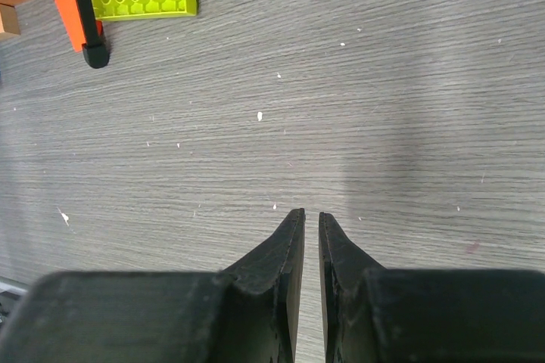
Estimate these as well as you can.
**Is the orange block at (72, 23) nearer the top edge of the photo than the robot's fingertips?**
yes

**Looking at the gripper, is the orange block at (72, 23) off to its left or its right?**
left

